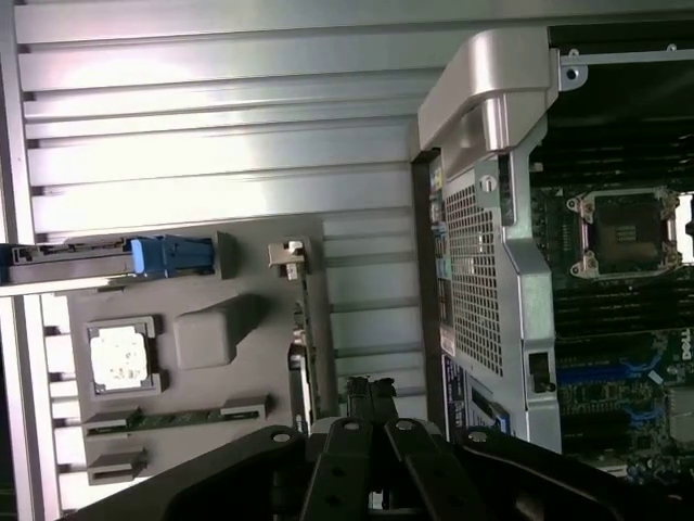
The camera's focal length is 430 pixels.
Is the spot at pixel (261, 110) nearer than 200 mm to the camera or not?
no

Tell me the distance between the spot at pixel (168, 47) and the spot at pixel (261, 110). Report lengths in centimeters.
10 cm

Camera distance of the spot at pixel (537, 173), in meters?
0.35 m

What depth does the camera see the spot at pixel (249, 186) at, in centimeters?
37 cm

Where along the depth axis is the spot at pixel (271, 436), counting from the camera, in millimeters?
102 mm

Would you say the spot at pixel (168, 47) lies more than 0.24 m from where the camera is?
yes

